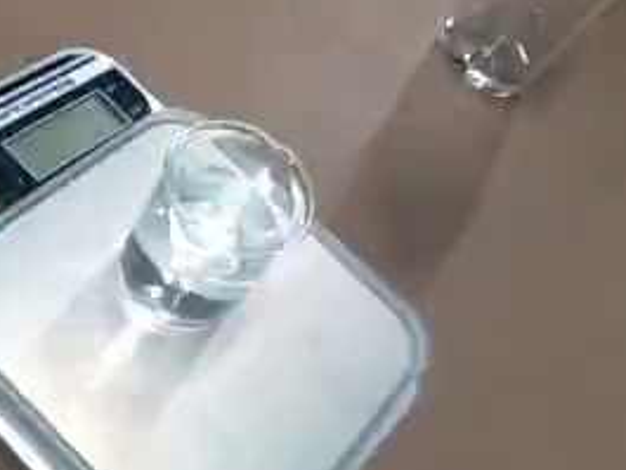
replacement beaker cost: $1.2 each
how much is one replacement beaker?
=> $1.2
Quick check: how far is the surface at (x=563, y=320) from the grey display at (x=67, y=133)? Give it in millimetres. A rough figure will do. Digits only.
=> 256
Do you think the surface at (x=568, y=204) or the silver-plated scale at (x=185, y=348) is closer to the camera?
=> silver-plated scale at (x=185, y=348)
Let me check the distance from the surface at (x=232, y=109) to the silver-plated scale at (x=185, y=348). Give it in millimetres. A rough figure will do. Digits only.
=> 154
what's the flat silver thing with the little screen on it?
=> a digital scale
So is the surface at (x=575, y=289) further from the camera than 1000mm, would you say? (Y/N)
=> N
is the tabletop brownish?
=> yes, it is
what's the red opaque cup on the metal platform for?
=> can't tell what it's for, but that cup is clear, not red
